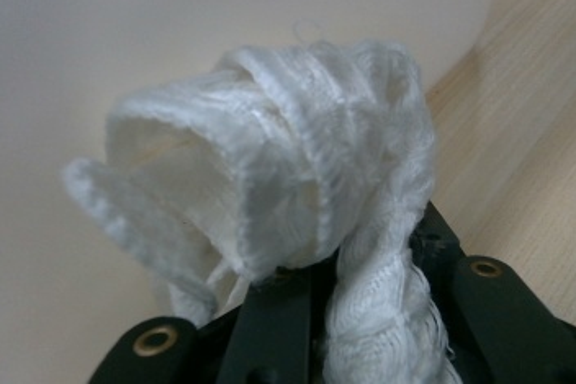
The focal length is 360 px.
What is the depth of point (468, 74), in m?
0.157
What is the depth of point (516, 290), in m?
0.066
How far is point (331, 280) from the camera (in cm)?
7.7
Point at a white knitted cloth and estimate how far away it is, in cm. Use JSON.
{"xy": [306, 188], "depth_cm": 6.5}
